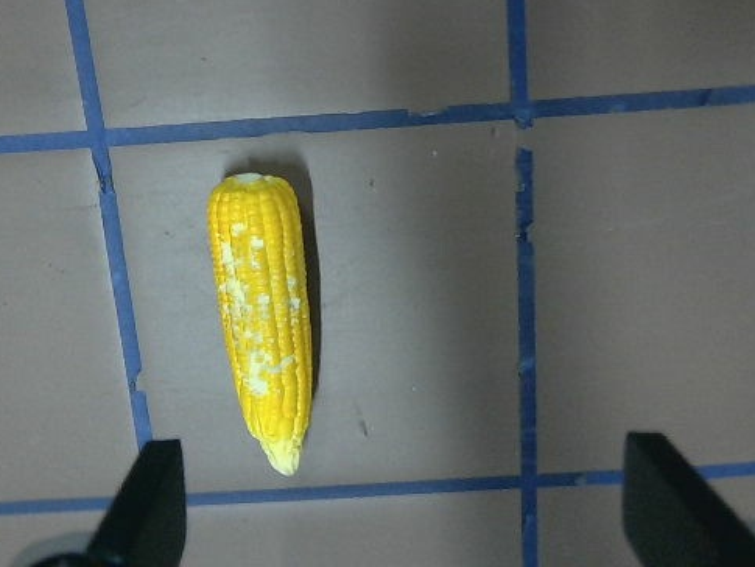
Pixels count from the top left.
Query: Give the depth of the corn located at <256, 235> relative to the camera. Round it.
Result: 37 cm.
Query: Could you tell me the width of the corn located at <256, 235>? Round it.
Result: 5 cm.
